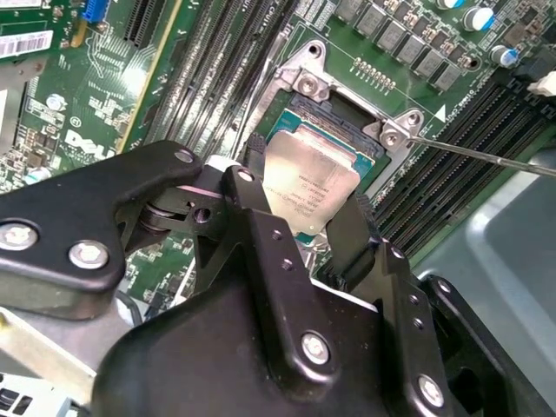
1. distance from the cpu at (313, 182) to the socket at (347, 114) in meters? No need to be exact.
About 0.04 m.
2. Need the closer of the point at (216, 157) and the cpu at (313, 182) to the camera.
The point at (216, 157).
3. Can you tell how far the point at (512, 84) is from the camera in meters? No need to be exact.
About 0.14 m.
